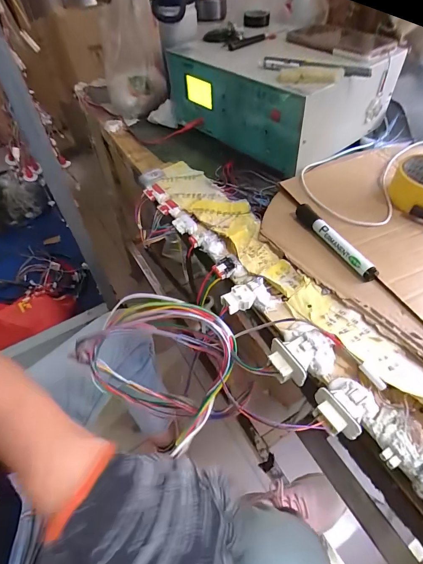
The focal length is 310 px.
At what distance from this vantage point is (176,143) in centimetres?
57.8

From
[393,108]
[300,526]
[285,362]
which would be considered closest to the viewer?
[285,362]

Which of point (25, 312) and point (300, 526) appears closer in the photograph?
point (300, 526)

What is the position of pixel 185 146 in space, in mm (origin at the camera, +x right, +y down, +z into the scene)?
(-48, -246, 571)

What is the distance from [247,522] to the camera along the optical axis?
33.3 cm

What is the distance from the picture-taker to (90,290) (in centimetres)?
121.6

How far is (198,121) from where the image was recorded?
1.903 ft

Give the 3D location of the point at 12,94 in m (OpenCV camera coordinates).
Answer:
(-0.302, -0.285, 0.477)

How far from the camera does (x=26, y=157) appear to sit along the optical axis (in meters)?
0.859

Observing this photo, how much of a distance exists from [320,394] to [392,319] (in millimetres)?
115

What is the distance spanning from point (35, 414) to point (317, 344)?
234 millimetres

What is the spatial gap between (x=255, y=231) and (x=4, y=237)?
147.5cm

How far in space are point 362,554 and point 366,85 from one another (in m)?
1.003

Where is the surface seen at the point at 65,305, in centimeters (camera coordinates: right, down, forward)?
(-50.3, 8.0, 108.3)

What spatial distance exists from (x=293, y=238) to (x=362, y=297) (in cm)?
11.4

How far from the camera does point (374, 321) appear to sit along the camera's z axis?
308 mm

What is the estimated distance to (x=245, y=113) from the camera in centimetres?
49.1

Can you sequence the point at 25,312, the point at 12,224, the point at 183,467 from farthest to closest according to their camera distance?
the point at 12,224 > the point at 25,312 > the point at 183,467

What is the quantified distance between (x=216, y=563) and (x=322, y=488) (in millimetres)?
508

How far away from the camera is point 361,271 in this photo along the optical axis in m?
0.341

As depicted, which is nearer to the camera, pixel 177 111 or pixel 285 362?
pixel 285 362

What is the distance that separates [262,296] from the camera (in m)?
0.333

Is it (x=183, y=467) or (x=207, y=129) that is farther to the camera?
(x=207, y=129)
